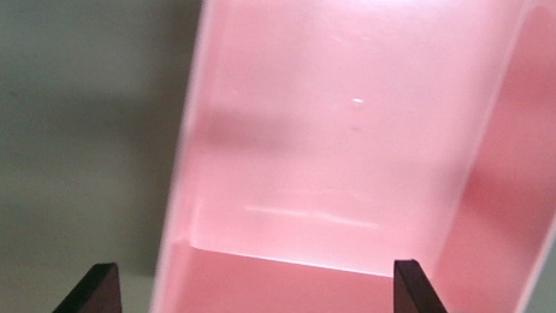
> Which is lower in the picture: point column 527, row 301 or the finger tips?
point column 527, row 301
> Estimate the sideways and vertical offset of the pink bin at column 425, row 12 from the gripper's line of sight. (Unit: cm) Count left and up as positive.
-11.6, 10.3
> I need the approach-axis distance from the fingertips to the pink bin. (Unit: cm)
19.7
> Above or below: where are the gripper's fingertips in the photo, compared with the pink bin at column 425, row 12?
below
